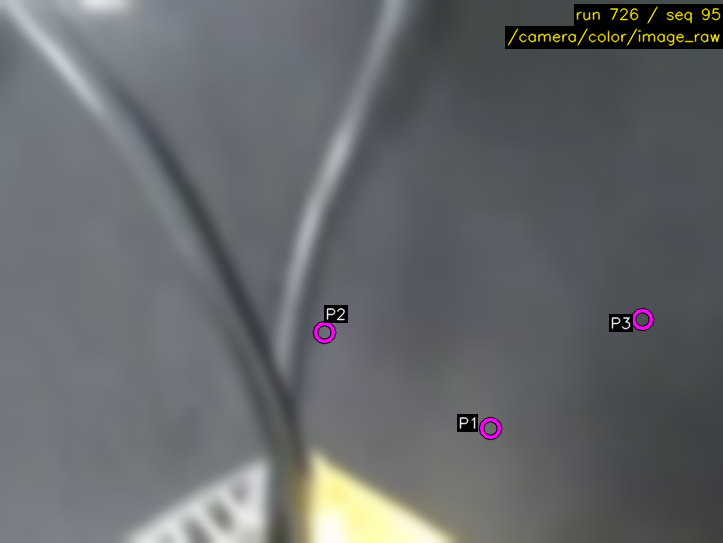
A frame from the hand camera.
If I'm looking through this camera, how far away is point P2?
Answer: 19.4 cm
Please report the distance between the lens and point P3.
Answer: 19.2 cm
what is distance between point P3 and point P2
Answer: 6.3 cm
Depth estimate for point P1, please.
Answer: 19.9 cm
